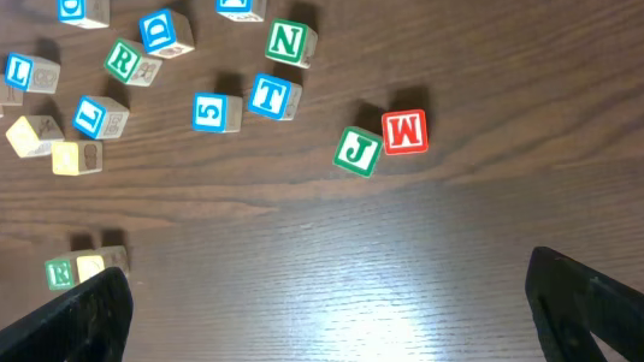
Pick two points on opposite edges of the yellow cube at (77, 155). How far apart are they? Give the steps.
Real span ≈ 3.0 cm
Edge pixels: (77, 142), (77, 174)
Span in the image = 174 - 142 = 32 px
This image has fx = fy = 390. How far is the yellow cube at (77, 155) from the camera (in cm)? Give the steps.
Depth = focal length * real span / span in the image = 390 * 3.0 / 32 = 36.6 cm
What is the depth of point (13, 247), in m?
0.424
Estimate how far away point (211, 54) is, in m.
0.347
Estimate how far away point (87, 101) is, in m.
0.348
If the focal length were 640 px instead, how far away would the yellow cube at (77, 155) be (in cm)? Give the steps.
Depth = focal length * real span / span in the image = 640 * 3.0 / 32 = 60.0 cm
